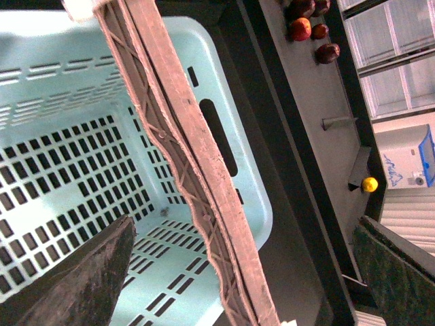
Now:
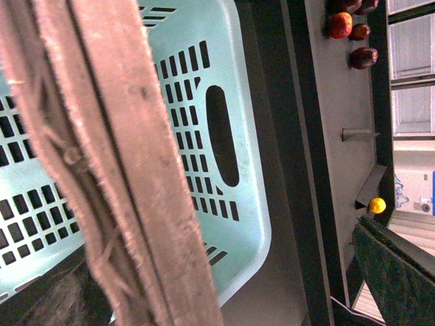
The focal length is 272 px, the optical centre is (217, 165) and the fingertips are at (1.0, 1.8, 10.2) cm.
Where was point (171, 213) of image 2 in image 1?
[209, 153]
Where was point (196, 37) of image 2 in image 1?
[184, 64]
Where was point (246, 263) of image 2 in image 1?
[256, 234]
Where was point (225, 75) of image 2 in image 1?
[212, 89]
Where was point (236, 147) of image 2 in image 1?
[231, 143]
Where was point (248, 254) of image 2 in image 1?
[257, 227]
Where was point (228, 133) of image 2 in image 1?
[222, 134]
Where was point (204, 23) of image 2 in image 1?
[188, 53]
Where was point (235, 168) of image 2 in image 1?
[233, 160]
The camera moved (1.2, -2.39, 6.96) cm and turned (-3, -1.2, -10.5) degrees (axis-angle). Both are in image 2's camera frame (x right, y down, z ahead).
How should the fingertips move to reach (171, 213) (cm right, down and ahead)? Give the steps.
Match in image 1: (209, 153)
Lens distortion: small
Without the rotation = (209, 153) rotated by (3, 1.2, 10.5) degrees = (218, 138)
Disparity in y = 138 - 213 = -75 px
Pixels from centre = 138 - 165 = -27 px
Depth = (focal length * move down - pixels from centre * move ahead) / disparity = (272 * (-2.39) - (-27) * 6.96) / (-75) = (-650.08 - (-187.92)) / (-75) = -462.16 / (-75) = 6.2 cm
Right of the camera = (x - centre x) * depth / focal length = (171 - 217) * 6.2 / 272 = -1.0 cm
Down from the camera = (y - centre y) * depth / focal length = (213 - 165) * 6.2 / 272 = 1.1 cm
Offset = (right, down, depth) - fingertips = (-1.0, 1.1, 6.2) - (1.0, 1.8, 10.2) = (-2.0, -0.7, -4.0) cm
Between the fingers? no
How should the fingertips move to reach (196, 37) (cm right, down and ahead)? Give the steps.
Match in image 1: (184, 64)
Lens distortion: small
Without the rotation = (184, 64) rotated by (3, 1.2, 10.5) degrees = (210, 44)
Disparity in x = 210 - 196 = 14 px
Pixels from centre = 210 - 217 = -7 px
Depth = (focal length * move right - pixels from centre * move ahead) / disparity = (272 * 1.2 - (-7) * 6.96) / 14 = (326.4 - (-48.72)) / 14 = 375.12 / 14 = 26.8 cm
Right of the camera = (x - centre x) * depth / focal length = (196 - 217) * 26.8 / 272 = -2.1 cm
Down from the camera = (y - centre y) * depth / focal length = (37 - 165) * 26.8 / 272 = -12.6 cm
Offset = (right, down, depth) - fingertips = (-2.1, -12.6, 26.8) - (1.0, 1.8, 10.2) = (-3.1, -14.4, 16.6) cm
Between the fingers? no
